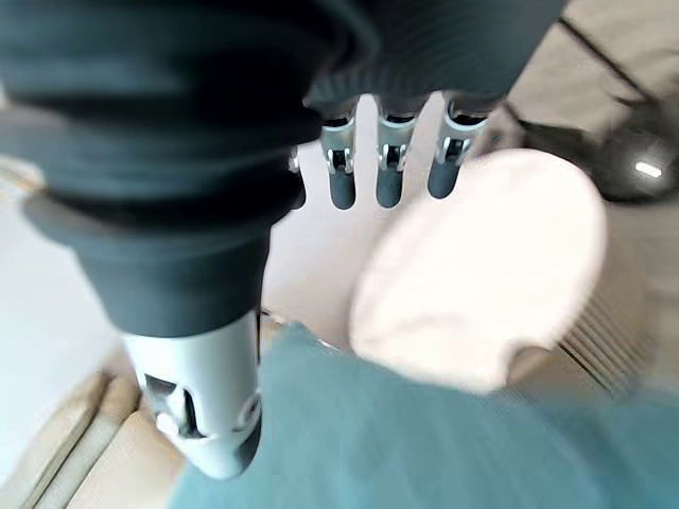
what is distance of the point at (x=293, y=47) to the camera
[inches]
Answer:
2.0 in.
What's the distance to the point at (x=198, y=231) from the camera position in inches?
Answer:
2.0 in.
Which sits in front relative to the camera, the point at (x=527, y=347) or the point at (x=310, y=108)?
Answer:
The point at (x=310, y=108).
Can you tell if the point at (x=167, y=246) is closer to the camera than the point at (x=368, y=82)?
Answer:
Yes.
I want to know how far the point at (x=238, y=44) is from the camera. [inches]
Answer:
1.7 in.
How far does the point at (x=368, y=82) sit from the point at (x=198, y=231) in inches?
Answer:
2.1 in.
What's the length of the vector from the point at (x=167, y=246) to the point at (x=310, y=108) in inches?
Answer:
1.4 in.
Can you estimate how far the point at (x=238, y=44) is from the point at (x=527, y=347) in inches?
Answer:
20.6 in.
